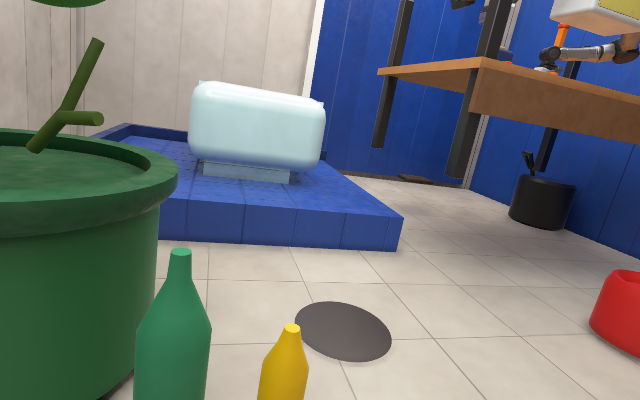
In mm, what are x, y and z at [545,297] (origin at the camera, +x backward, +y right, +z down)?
(-1385, 862, 373)

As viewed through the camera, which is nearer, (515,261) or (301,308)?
(301,308)

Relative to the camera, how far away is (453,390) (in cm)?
80.7

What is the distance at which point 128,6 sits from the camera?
244.9 centimetres

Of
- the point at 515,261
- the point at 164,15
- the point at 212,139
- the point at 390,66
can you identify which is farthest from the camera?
the point at 164,15

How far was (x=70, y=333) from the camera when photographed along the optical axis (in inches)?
21.20

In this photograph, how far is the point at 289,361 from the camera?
54.8 centimetres

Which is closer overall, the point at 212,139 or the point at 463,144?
the point at 463,144

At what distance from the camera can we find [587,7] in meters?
1.234

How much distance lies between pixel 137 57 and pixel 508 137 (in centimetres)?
304.3

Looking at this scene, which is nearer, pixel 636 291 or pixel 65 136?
pixel 65 136

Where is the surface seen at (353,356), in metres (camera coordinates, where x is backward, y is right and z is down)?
(-0.856, 0.079, 0.370)

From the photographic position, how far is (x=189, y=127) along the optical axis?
1.581 meters

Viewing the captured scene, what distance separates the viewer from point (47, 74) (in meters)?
2.066

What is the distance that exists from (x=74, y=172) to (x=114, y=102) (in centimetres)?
226.3

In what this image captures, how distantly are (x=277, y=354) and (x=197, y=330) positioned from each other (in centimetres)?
13.4

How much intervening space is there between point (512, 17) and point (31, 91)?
11.887ft

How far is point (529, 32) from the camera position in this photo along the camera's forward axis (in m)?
3.072

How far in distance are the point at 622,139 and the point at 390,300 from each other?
45.44 inches

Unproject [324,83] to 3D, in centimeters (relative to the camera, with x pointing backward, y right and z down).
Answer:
(-289.1, 3.6, -92.9)

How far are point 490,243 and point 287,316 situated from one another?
4.607 ft

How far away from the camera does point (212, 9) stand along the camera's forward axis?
2583 millimetres

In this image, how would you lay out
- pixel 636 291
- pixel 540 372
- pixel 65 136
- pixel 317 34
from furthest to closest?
pixel 317 34 > pixel 636 291 > pixel 540 372 > pixel 65 136
